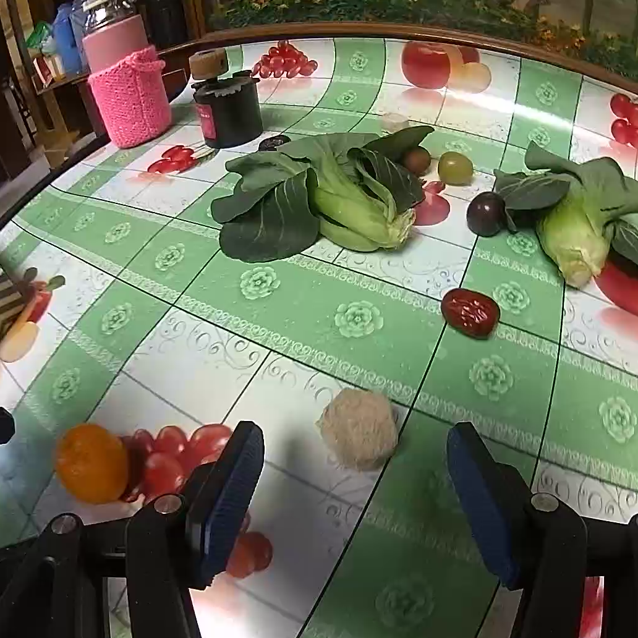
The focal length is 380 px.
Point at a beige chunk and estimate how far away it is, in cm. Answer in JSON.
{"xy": [358, 430], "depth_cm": 13.0}
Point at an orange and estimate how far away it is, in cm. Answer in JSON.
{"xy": [90, 455], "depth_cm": 11.3}
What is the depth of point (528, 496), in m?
0.077
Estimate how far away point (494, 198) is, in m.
0.204
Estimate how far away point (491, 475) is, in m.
0.085
